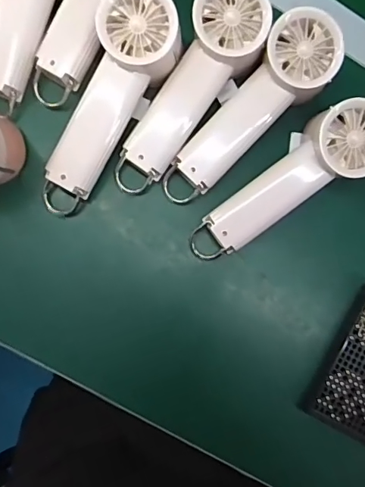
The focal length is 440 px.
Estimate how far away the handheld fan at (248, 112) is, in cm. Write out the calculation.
Endpoints: (326, 12), (184, 204)
True size ≈ 20.8 cm
Size in pixels = √((326 − 184)² + (204 − 12)²) = 239 px
Depth = focal length × true size ÷ size in pixels = 440 × 20.8 ÷ 239 = 38.3 cm
